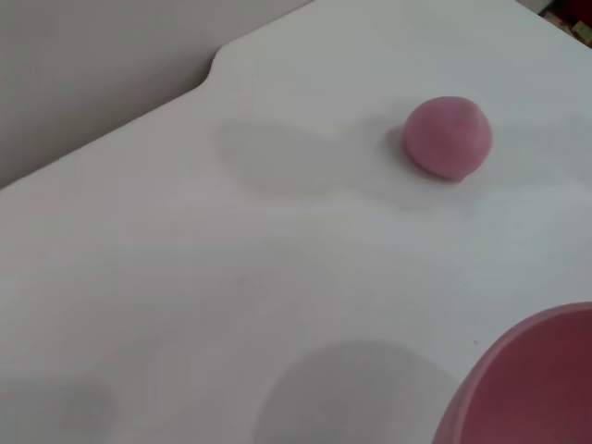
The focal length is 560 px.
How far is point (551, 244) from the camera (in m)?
0.429
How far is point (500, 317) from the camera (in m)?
0.373
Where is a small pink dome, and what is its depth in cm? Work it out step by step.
Position in the image: (449, 136)
Opposite edges: (418, 107), (478, 167)
Span in the image = sqrt((478 - 418)**2 + (167 - 107)**2) = 85 px
True span ~ 6.5 cm
Depth = focal length * true span / span in the image = 560 * 6.5 / 85 = 42.8 cm
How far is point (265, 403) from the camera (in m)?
0.295
